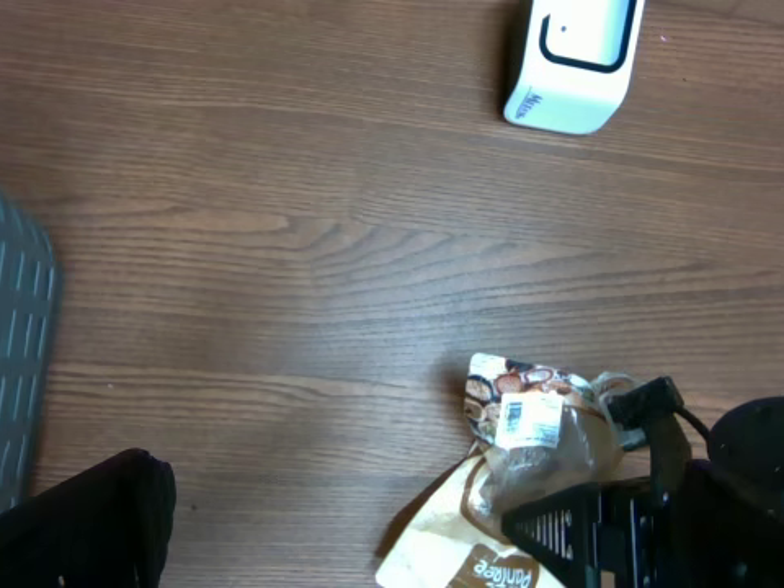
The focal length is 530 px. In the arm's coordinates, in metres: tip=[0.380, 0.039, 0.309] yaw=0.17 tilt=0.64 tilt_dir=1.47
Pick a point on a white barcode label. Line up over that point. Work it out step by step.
White barcode label: pixel (533, 409)
Spot straight below the gripper: (332, 405)
Gap right in the image ≈ 0.145 m
Gap up in the image ≈ -0.001 m
Image right, in the arm's axes = (cos(yaw), sin(yaw)) = (cos(0.17), sin(0.17)) = (0.986, 0.169)
Image up, in the arm's axes = (-sin(yaw), cos(yaw)) = (-0.169, 0.986)
Move = gap right * image right + gap up * image up = 0.145 * (0.986, 0.169) + (-0.001) * (-0.169, 0.986) = (0.143, 0.024) m
Target = tip + move = (0.380, 0.039) + (0.143, 0.024) = (0.523, 0.063) m
Distance to move = sqrt(0.143^2 + 0.024^2) = 0.145 m
Already lined up (within 0.02 m)? 0.145 >= 0.02, so no
